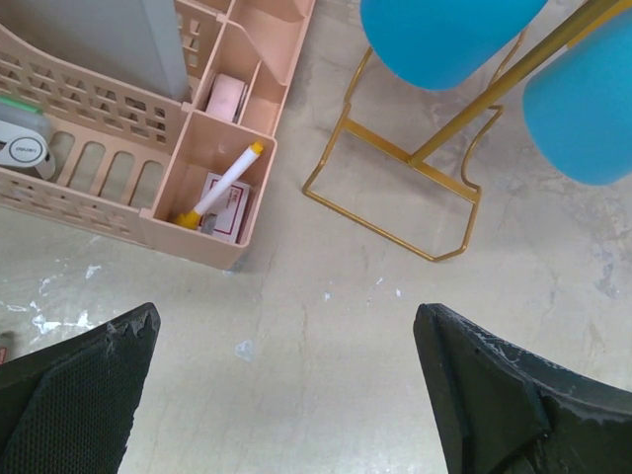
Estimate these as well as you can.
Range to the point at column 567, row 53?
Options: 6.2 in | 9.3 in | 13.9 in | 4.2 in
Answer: 9.3 in
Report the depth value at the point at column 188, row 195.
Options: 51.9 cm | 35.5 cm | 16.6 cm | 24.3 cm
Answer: 35.5 cm
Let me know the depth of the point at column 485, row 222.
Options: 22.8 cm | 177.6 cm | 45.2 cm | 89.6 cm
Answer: 45.2 cm
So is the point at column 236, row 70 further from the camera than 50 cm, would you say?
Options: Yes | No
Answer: No
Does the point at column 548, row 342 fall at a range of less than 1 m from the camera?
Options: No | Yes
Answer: Yes
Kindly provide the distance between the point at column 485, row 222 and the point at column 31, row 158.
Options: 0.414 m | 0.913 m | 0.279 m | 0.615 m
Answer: 0.414 m
